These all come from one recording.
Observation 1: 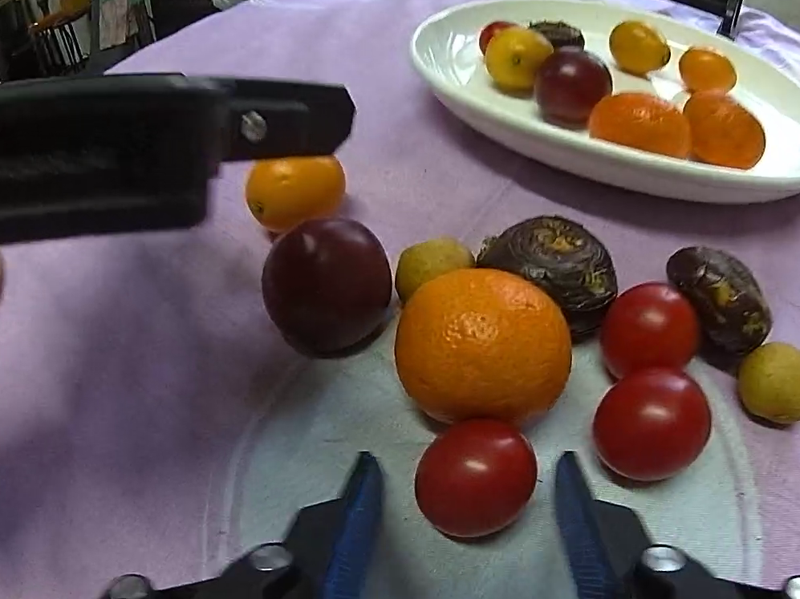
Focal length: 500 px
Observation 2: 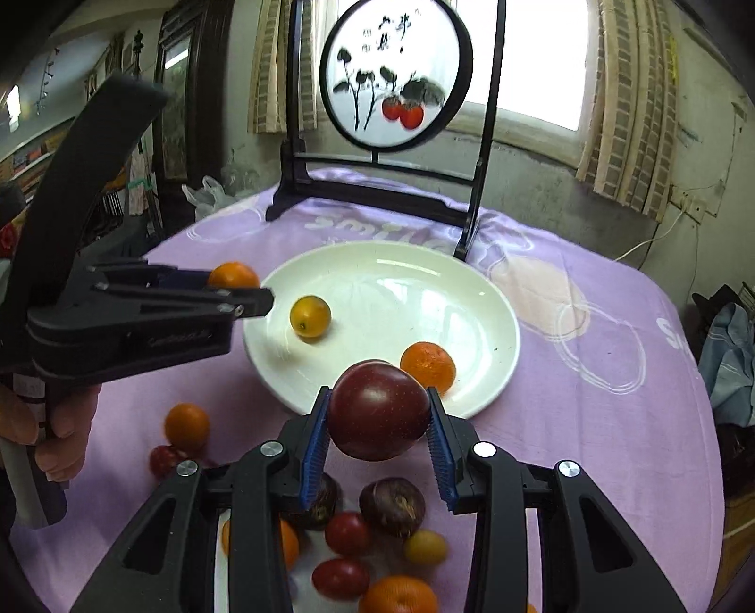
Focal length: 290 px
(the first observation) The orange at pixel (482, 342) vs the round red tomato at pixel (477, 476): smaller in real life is the round red tomato.
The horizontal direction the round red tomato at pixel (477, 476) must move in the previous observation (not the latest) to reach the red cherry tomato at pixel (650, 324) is right.
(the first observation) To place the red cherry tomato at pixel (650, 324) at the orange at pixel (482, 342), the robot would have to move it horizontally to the left in the image.
